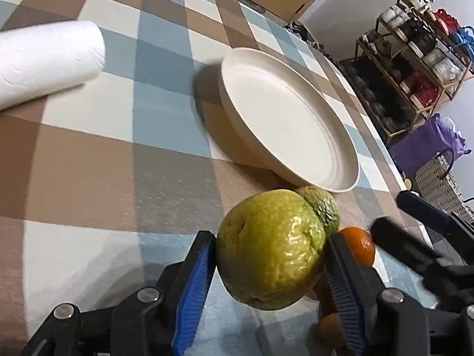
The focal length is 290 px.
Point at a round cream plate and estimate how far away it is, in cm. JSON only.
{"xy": [274, 108], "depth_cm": 32.2}
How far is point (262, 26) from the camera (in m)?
0.50
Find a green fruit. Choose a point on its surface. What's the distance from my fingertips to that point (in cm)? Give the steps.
Where the fingertips would meet: pixel (269, 239), depth: about 13.1 cm
Green fruit: pixel (271, 238), depth: about 10.2 cm
Ahead = object depth - fingertip depth = 10.2 - 13.1 = -2.9 cm
Right of the fingertips: about 0.1 cm
Down from the fingertips: about -0.8 cm
Straight-line distance = sqrt(ahead^2 + right^2 + down^2) = sqrt((-2.9)^2 + 0.1^2 + (-0.8)^2) = 3.0 cm
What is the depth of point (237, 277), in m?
0.10
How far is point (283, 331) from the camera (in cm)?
17.0
